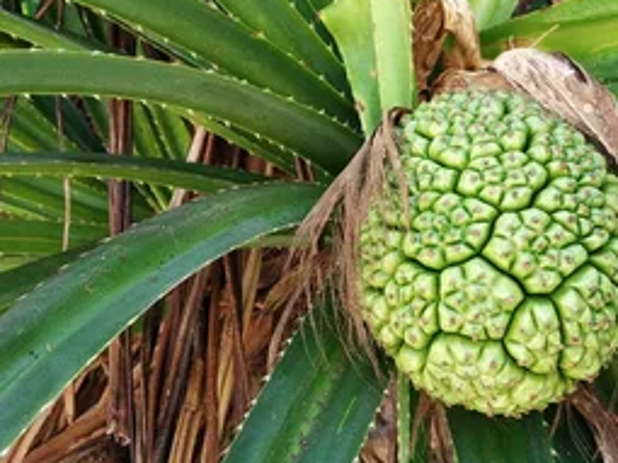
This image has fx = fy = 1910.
camera to the green tropical fruit located at [498, 255] distance pls
(in cm) Roughly is fine. Format: JSON

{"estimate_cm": 109}

camera to pixel [221, 340] distance pls
(in cm) Roughly is fine. Format: JSON

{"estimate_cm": 139}

camera to pixel [447, 241] distance pls
(in cm) Roughly is fine. Format: JSON

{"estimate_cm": 110}

camera to pixel [328, 333] distance pls
(in cm) Roughly is fine. Format: JSON

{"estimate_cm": 116}

